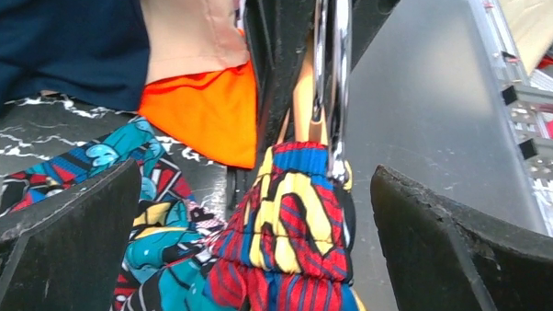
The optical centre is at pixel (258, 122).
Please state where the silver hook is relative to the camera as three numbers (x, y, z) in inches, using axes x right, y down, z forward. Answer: (1.0, -0.1, 4.9)
